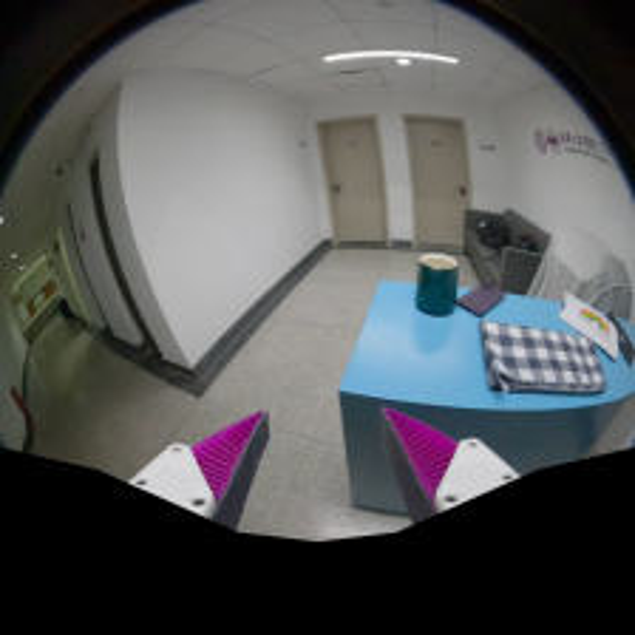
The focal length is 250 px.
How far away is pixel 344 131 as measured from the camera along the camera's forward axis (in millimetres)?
3163

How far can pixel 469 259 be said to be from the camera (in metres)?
3.07

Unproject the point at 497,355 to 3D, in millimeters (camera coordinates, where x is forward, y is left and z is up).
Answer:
(365, -332, -72)

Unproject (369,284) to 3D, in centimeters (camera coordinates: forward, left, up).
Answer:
(274.6, -58.5, 36.0)

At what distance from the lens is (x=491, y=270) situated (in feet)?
6.07

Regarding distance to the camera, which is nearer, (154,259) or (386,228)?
(154,259)

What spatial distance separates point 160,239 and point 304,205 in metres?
2.47

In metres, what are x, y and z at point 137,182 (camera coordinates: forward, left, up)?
(1.101, 1.186, 0.880)

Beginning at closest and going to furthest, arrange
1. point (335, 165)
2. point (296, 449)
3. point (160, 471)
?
point (160, 471)
point (296, 449)
point (335, 165)

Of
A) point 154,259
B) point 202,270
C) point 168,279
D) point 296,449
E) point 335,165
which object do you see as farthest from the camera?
point 335,165

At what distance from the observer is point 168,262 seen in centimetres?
150.0

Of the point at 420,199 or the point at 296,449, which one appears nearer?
the point at 296,449

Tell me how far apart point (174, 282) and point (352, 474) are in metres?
1.65

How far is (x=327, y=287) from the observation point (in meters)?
2.83

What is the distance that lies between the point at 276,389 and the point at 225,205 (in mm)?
1619

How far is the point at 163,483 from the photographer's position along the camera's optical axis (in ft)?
0.20

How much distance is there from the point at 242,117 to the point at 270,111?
67.6cm

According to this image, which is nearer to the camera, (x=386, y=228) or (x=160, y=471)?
(x=160, y=471)

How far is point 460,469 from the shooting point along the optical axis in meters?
0.07

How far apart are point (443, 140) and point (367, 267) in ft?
8.09

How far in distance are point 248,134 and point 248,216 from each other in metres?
0.96

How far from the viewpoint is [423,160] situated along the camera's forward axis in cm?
297.8

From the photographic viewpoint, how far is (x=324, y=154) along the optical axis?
3408 mm
